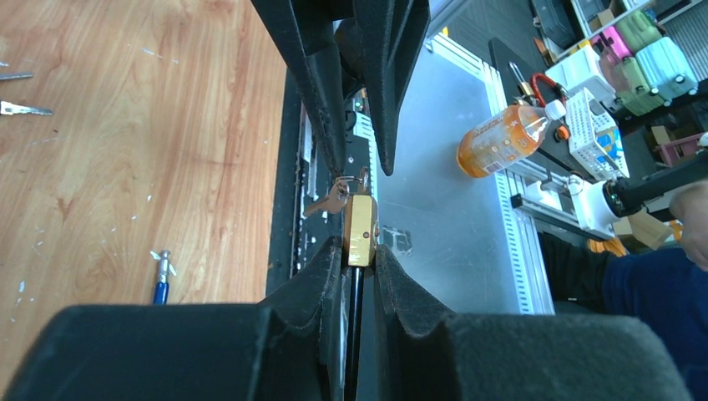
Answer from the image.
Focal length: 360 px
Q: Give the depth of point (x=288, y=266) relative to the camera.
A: 45.7 centimetres
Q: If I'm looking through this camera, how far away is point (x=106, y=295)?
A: 32.9 centimetres
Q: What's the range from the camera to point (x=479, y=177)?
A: 73.5 centimetres
